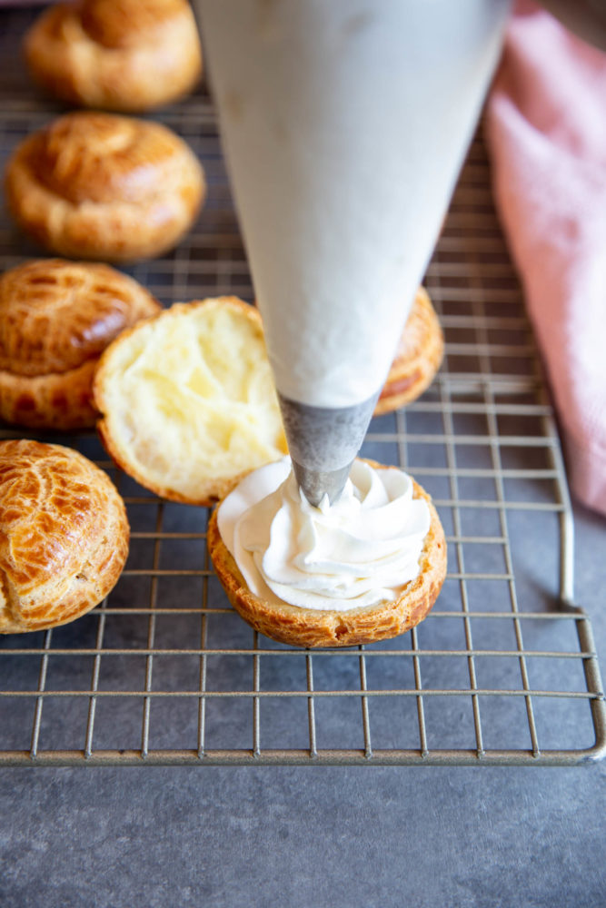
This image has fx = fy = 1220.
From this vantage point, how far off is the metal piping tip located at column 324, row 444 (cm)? 35.0 cm
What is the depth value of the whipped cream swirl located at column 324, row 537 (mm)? 401 mm
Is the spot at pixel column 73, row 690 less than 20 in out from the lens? yes
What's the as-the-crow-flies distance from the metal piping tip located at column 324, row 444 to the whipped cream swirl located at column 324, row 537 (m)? 0.060 m
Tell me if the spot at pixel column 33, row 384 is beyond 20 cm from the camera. yes
